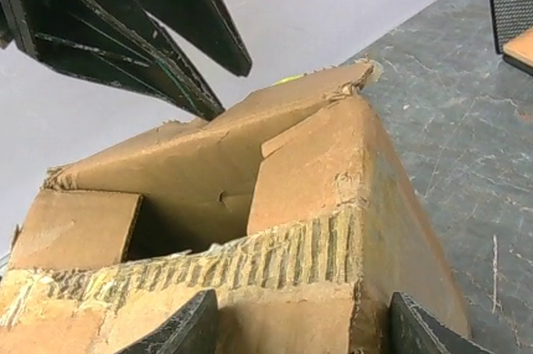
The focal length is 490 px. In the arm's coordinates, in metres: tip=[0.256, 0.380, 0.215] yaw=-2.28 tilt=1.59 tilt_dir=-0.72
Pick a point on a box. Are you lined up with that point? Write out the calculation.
Box: at (280, 204)
Where the gripper would land if lowered straight down: (306, 305)
Error right in the image ≈ -0.005 m
Error up in the image ≈ 0.035 m
Image right, in the arm's axes = (cos(yaw), sin(yaw)) = (cos(-2.28), sin(-2.28)) = (-0.651, -0.759)
Image up, in the arm's axes = (-sin(yaw), cos(yaw)) = (0.759, -0.651)
Move = error right × image right + error up × image up = -0.005 × (-0.651, -0.759) + 0.035 × (0.759, -0.651) = (0.030, -0.019) m
Goal = tip + move = (0.256, 0.380) + (0.030, -0.019) = (0.286, 0.361) m
Length of the move = √(0.030² + (-0.019)²) = 0.036 m
Lined up (within 0.02 m)? 0.036 ≥ 0.02, so no
